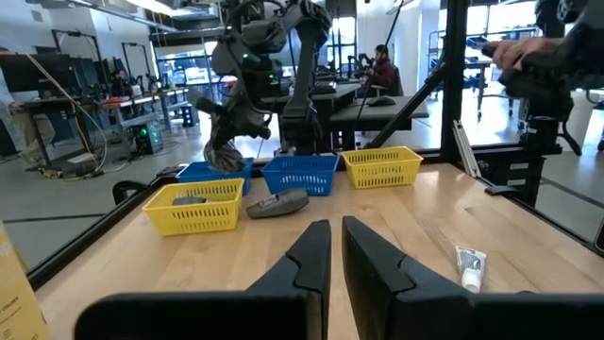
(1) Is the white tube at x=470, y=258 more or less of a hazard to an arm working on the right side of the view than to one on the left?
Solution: more
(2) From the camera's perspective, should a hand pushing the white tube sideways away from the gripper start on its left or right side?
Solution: left
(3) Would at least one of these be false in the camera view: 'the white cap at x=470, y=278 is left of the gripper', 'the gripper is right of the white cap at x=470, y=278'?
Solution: yes
